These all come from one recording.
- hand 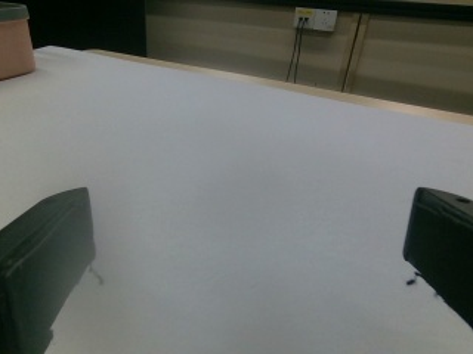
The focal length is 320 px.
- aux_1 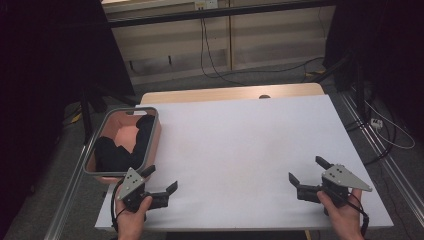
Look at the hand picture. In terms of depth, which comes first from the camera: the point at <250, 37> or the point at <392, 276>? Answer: point at <392, 276>
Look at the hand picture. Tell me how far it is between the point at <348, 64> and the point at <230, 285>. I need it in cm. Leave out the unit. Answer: 146
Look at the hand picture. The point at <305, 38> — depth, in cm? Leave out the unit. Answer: 144
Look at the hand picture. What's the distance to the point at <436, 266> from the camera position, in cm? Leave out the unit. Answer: 9
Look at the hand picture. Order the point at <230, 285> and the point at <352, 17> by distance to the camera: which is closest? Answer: point at <230, 285>
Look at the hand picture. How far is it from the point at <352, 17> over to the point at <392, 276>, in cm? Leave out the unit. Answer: 141
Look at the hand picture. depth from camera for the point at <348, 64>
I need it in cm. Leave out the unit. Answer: 143
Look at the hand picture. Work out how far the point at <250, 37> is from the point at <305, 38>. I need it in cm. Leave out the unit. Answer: 26
